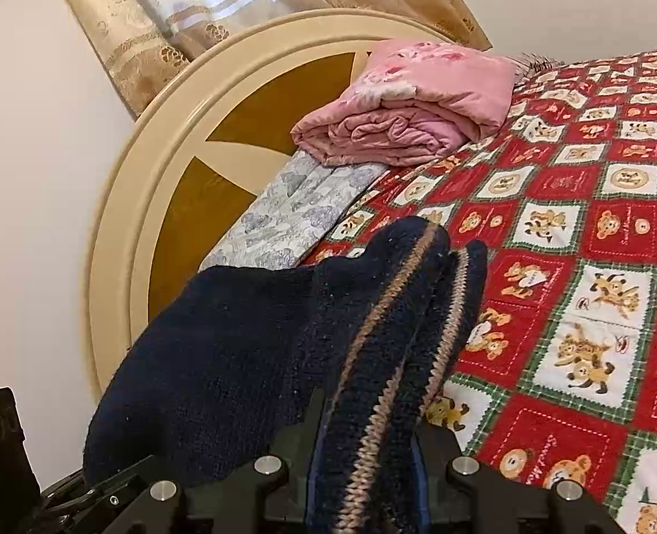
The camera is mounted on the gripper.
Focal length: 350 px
[INFO] sensor-to-point at [534, 419] distance (cm): 19.3
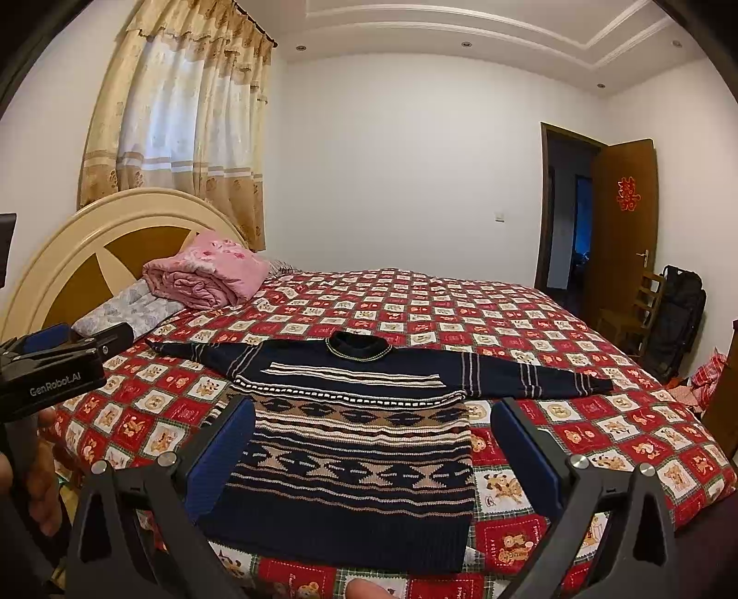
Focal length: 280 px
[INFO] sensor-to-point at [592, 372] distance (cm): 59.6
